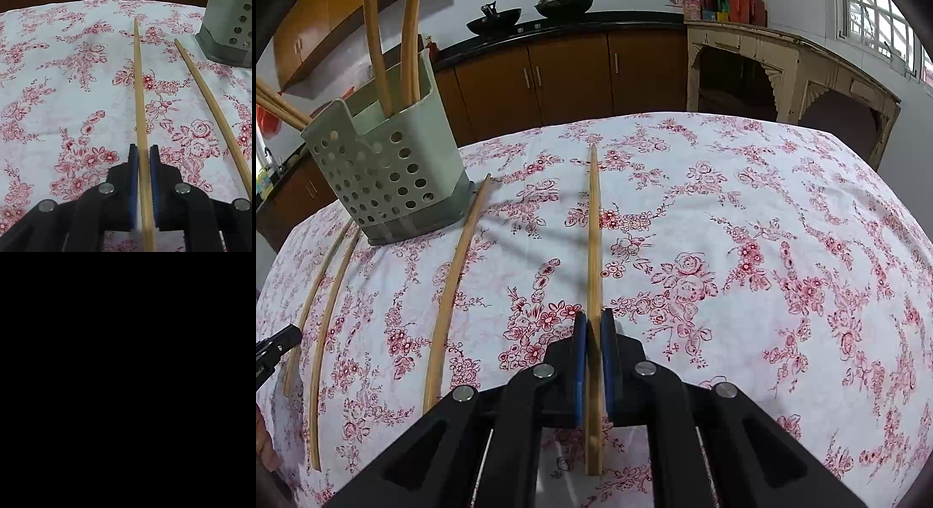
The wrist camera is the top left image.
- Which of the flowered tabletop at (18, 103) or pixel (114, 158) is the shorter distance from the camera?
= pixel (114, 158)
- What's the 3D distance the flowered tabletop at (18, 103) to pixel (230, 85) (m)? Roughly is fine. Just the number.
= 0.21
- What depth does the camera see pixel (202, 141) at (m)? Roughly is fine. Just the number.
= 0.14
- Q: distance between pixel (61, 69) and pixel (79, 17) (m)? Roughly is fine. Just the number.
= 0.11
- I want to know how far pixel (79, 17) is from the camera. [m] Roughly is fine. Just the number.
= 0.24
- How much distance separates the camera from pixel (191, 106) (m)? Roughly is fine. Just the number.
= 0.16
